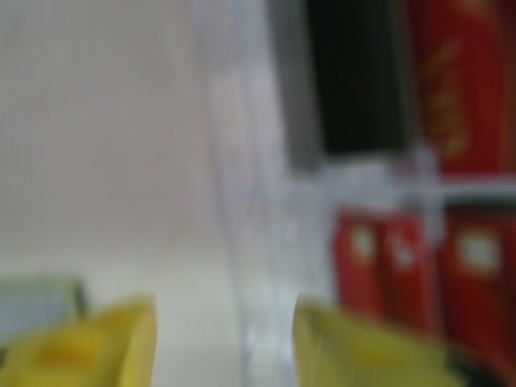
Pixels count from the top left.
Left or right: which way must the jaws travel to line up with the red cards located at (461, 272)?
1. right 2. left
1. right
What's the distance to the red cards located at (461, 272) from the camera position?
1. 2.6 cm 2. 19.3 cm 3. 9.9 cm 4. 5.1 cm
3. 9.9 cm
